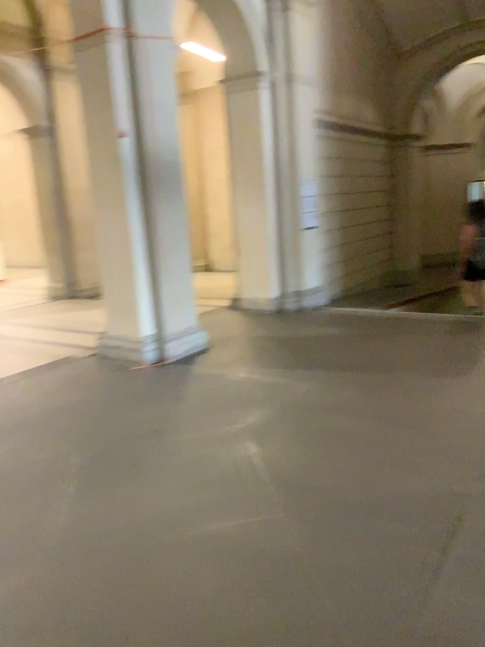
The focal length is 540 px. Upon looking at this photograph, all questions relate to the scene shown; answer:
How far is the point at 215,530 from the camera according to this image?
8.65ft

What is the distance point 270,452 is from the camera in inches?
135

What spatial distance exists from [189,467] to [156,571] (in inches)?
37.6

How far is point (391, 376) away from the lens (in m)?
4.66

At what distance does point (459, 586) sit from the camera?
215cm

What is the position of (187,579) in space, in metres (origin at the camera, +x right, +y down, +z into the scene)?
(-0.23, 1.13, 2.31)

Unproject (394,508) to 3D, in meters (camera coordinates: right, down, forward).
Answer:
(0.77, 0.97, 2.71)

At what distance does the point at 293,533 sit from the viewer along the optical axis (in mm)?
2572

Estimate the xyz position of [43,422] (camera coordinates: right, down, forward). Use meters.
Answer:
(-1.56, 0.83, 4.22)

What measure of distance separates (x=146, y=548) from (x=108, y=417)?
1.79 metres

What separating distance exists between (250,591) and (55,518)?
3.98ft

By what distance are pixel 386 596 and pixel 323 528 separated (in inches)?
20.0

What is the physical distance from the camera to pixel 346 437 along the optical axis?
357 centimetres

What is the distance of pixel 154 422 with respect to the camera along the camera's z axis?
13.3 feet

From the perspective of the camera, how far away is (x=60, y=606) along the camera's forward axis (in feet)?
7.21

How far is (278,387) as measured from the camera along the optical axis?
461cm
